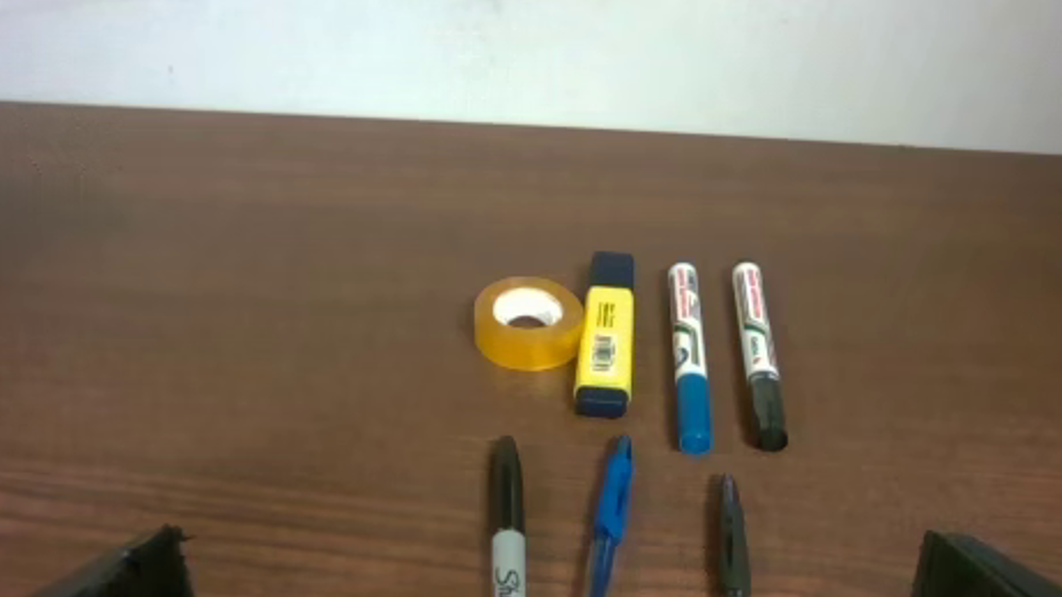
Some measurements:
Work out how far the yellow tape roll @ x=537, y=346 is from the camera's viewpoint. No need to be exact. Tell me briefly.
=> The yellow tape roll @ x=537, y=346 lies at roughly 37cm from the camera.
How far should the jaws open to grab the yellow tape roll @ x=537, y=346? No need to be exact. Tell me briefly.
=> The estimated width of the yellow tape roll @ x=537, y=346 is 5cm.
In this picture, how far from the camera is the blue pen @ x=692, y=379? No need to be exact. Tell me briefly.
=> The blue pen @ x=692, y=379 is at a depth of 35cm.
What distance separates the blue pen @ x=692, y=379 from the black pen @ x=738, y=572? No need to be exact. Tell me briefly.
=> Going straight from the blue pen @ x=692, y=379 to the black pen @ x=738, y=572 covers 10cm.
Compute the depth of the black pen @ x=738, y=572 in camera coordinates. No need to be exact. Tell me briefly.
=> The black pen @ x=738, y=572 has a depth from the camera of 27cm.
